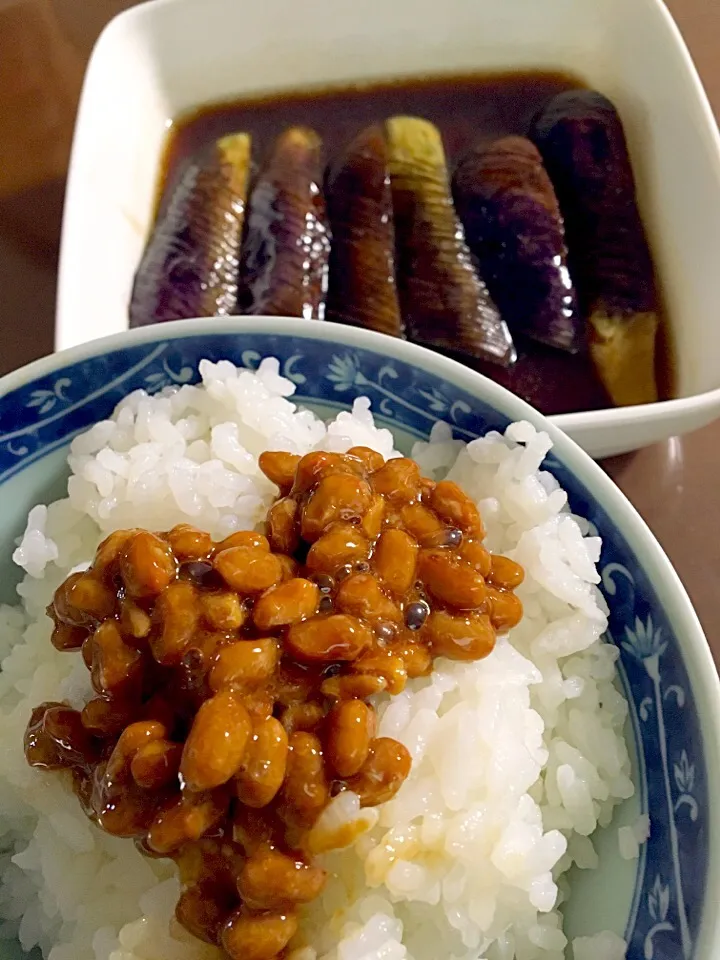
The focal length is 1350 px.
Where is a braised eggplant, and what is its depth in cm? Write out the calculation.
Location: (603, 237)
Edge pixels: (573, 90), (639, 402)
Apparent size = √((639 − 573)² + (402 − 90)²) = 319 px
Real size ≈ 8.0 cm
Distance from the camera = focal length × real size ÷ apparent size = 1350 × 8.0 ÷ 319 = 33.9 cm
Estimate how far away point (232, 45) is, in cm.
36.0
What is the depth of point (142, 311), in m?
0.325
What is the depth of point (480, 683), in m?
0.238
